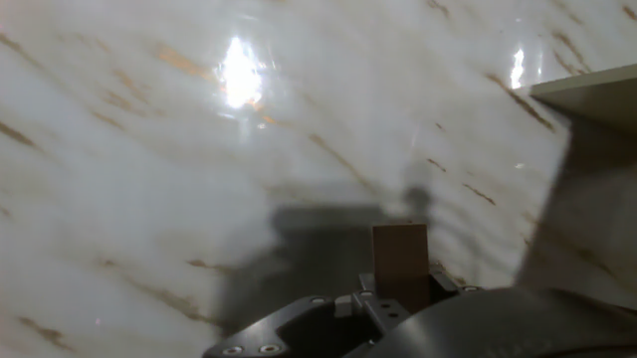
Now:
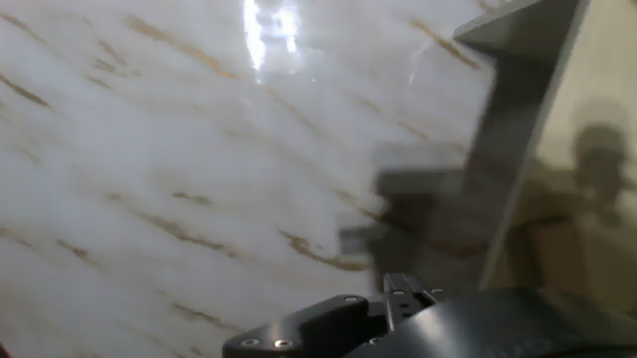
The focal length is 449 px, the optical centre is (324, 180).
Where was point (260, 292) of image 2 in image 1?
out of view
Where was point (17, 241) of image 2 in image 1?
out of view
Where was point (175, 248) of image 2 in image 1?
[113, 299]
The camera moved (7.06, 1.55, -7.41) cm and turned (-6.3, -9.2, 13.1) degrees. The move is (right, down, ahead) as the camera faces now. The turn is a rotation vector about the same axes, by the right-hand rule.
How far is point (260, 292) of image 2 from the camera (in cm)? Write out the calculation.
Match in image 1: out of view, so can't triangulate
Depth by eye ≈ 51.5 cm
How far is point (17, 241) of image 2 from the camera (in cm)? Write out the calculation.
Match in image 1: out of view, so can't triangulate
Depth by eye ≈ 49.8 cm
